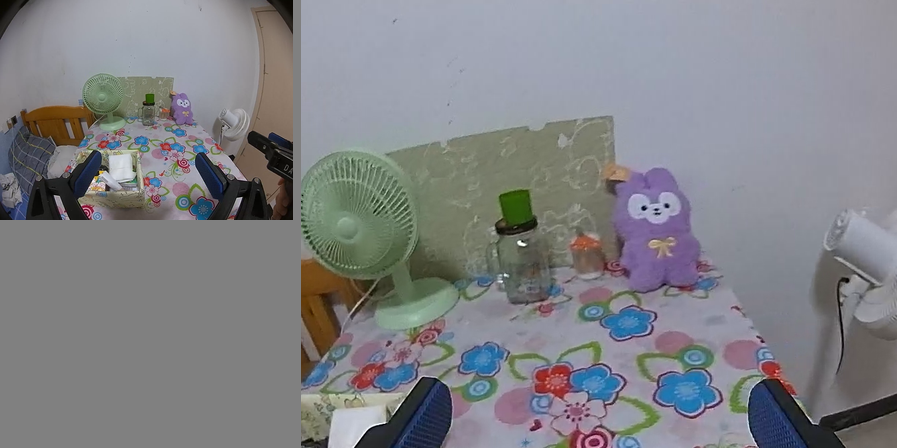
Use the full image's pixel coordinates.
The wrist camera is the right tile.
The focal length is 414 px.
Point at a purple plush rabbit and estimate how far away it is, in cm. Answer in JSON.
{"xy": [657, 235], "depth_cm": 68.4}
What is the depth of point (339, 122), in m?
0.676
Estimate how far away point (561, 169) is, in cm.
75.7
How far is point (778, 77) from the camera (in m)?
0.686
